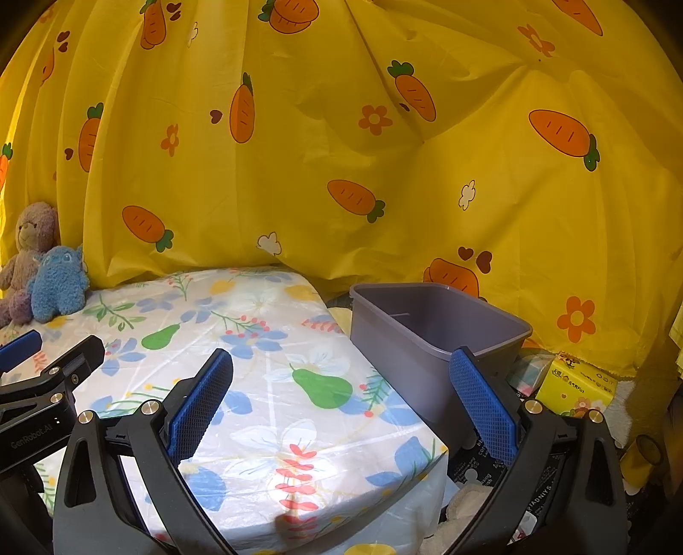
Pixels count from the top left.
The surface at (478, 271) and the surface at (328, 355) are 40.2 centimeters apart.
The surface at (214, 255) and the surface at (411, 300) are 46.8 centimeters apart.
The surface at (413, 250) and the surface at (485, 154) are 33.8 centimeters apart.
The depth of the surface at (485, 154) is 46.3 centimeters.
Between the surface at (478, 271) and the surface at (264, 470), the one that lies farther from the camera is the surface at (478, 271).
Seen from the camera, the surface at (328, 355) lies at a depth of 37.4 centimeters.
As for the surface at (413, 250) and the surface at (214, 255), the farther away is the surface at (413, 250).
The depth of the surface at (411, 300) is 48.9 centimeters.
